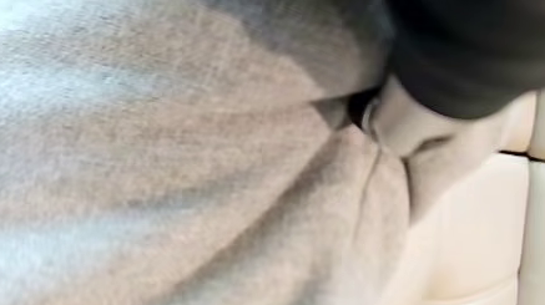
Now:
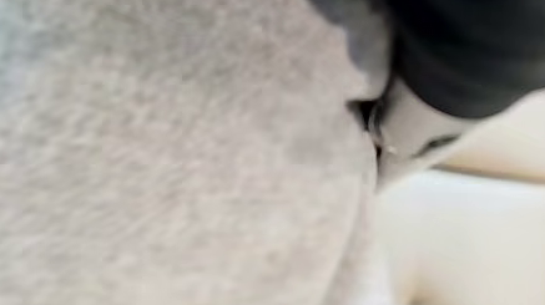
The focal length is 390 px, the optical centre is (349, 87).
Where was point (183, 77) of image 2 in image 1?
out of view
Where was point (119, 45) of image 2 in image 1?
out of view
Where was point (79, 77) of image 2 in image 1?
out of view
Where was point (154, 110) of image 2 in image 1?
out of view
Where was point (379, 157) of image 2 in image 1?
on the gripper
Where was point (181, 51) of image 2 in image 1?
out of view
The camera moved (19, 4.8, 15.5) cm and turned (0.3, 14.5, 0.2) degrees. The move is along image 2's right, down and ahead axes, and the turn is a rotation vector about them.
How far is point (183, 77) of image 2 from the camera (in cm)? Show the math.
In image 1: out of view, so can't triangulate
Estimated depth ≈ 8.2 cm
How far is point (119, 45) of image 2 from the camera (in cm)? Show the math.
In image 1: out of view, so can't triangulate
Estimated depth ≈ 7.7 cm
